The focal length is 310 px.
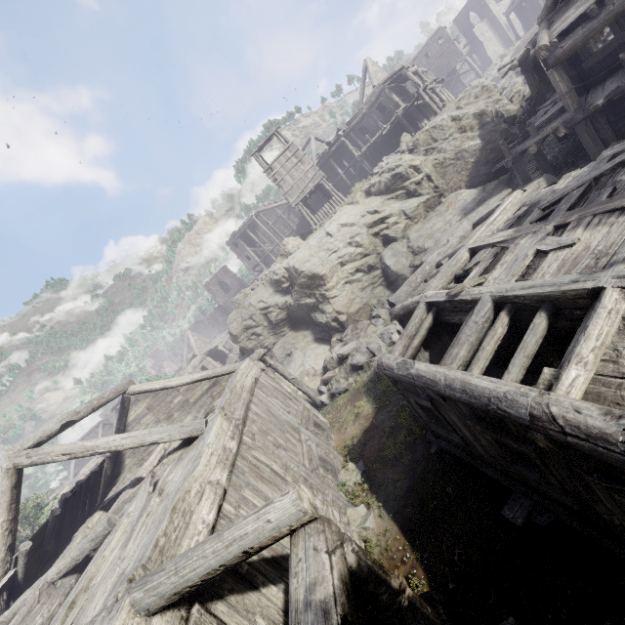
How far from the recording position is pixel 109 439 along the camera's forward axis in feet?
27.2

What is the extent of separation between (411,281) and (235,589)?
9.34m

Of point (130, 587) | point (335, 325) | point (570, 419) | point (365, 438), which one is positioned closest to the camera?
point (570, 419)

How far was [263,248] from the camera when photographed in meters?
47.7

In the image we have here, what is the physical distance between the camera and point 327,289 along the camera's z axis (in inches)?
748

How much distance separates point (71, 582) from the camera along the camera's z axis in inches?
343

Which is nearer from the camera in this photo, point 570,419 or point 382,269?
point 570,419

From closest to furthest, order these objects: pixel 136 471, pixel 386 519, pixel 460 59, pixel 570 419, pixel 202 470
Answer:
pixel 570 419, pixel 202 470, pixel 386 519, pixel 136 471, pixel 460 59

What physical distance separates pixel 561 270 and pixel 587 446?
3.37 m

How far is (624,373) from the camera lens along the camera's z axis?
3.68 meters

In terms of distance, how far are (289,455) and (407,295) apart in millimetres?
6391

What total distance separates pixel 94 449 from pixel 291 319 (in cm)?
1525

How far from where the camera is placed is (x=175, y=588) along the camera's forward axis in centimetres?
363

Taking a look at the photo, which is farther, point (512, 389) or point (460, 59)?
point (460, 59)

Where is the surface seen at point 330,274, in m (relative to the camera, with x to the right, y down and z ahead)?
(1.10, -2.29, 19.00)

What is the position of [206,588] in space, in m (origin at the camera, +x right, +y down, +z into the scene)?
(-1.54, 4.00, 4.53)

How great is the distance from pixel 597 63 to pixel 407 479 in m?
16.8

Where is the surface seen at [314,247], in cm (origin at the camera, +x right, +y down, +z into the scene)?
(16, -428, 2059)

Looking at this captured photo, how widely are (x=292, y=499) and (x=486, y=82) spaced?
3305cm

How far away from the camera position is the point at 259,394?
431 inches

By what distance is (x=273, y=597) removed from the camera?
5203 millimetres

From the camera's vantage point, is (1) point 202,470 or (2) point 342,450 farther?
(2) point 342,450

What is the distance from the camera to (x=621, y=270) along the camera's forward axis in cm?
432
